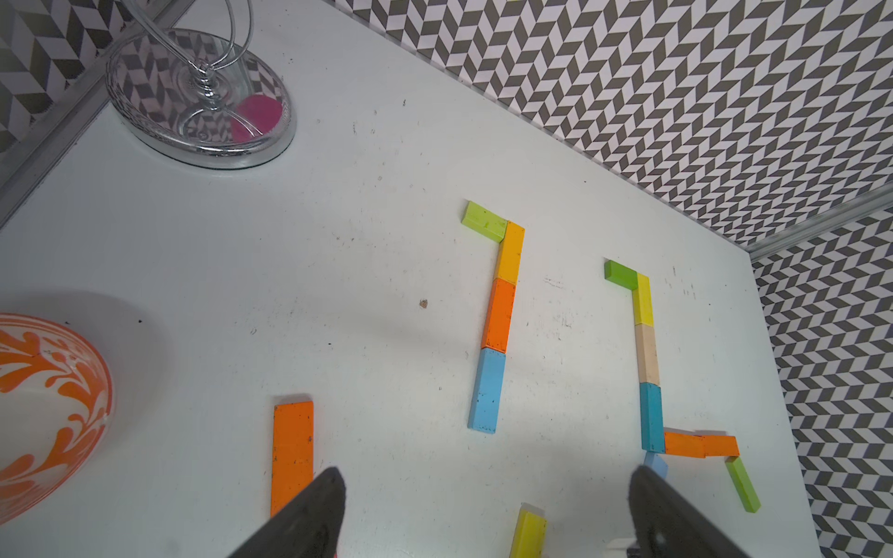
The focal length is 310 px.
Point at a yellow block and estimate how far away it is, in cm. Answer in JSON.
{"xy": [509, 247], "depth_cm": 43.3}
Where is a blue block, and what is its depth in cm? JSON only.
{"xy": [491, 361], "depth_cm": 36.4}
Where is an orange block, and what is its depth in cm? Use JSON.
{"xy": [293, 417], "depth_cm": 27.0}
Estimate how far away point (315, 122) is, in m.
0.38
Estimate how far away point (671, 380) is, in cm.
50.6
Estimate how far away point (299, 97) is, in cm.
38.3
